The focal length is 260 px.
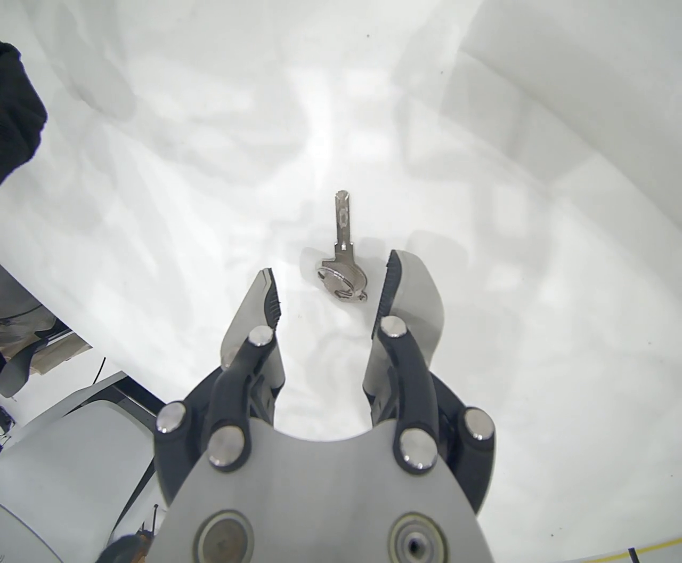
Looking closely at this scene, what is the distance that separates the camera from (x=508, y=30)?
0.082m

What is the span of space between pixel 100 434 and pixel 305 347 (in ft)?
1.392

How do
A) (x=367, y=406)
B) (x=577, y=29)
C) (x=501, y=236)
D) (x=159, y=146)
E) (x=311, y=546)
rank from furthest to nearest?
1. (x=367, y=406)
2. (x=159, y=146)
3. (x=501, y=236)
4. (x=577, y=29)
5. (x=311, y=546)

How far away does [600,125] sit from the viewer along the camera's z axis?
0.084 m

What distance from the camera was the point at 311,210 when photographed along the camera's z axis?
136 mm

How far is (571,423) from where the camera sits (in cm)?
15.3

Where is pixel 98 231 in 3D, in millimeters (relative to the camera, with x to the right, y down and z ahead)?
(-182, -30, 190)

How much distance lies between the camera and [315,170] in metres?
0.126

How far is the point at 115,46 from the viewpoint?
122mm

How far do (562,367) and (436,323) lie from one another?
0.371 feet

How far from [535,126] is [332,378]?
18.9cm

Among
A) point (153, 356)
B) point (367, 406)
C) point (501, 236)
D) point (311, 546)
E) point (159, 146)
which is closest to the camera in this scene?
point (311, 546)

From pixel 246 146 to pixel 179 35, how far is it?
5.8 centimetres

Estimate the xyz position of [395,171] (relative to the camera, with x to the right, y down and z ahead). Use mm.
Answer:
(28, -45, 116)

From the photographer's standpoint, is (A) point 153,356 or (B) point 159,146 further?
(A) point 153,356

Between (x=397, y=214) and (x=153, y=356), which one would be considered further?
(x=153, y=356)

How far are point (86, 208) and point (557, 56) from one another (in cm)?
28.6

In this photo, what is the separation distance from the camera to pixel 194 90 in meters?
0.123

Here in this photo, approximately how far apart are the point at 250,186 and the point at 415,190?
3.41 inches

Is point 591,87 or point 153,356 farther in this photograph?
point 153,356

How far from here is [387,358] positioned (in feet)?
0.254

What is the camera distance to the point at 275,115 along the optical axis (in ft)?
0.390

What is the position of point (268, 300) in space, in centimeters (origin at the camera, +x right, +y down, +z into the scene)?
(-2.7, 1.3, 10.5)
